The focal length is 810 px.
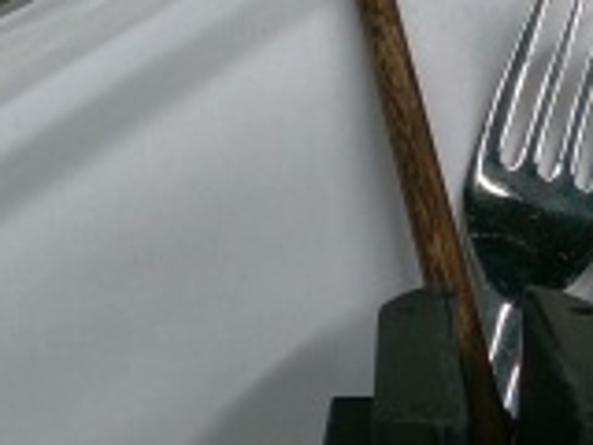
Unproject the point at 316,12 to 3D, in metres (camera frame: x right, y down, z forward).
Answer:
(0.004, -0.037, 0.149)

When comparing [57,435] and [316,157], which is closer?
[57,435]

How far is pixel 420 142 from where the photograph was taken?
0.130 metres

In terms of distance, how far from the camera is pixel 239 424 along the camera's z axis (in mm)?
114

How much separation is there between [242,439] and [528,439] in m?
0.044

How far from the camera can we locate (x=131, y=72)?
14.2cm

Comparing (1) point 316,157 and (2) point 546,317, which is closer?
(2) point 546,317

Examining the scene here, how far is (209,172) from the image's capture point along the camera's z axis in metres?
0.133

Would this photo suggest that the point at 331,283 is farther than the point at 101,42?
No

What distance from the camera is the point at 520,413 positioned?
0.289 ft

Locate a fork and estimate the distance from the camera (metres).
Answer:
(546,139), 0.133 metres

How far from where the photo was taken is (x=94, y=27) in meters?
0.146

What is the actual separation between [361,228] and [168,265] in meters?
0.030

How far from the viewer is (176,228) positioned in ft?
0.422

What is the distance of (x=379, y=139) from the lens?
136mm

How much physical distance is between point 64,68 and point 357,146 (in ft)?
0.163

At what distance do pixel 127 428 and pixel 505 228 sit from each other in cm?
6.2

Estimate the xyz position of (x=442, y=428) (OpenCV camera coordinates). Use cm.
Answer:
(1.3, 1.8, 7.0)
